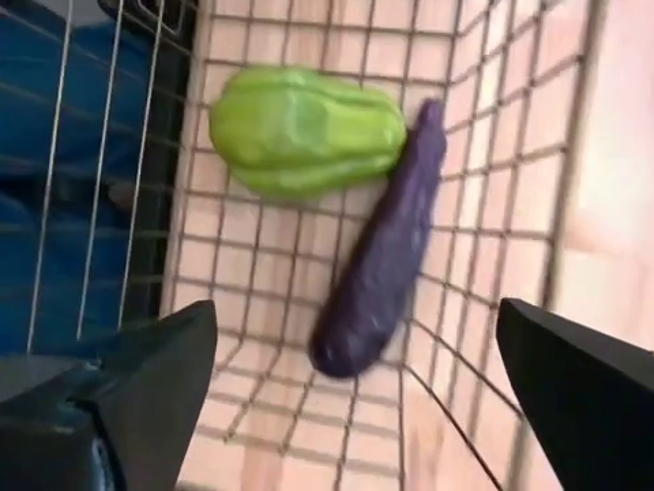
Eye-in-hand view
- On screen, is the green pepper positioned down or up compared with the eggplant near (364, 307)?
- Up
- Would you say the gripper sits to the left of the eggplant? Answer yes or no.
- Yes
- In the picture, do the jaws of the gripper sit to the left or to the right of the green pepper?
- Right
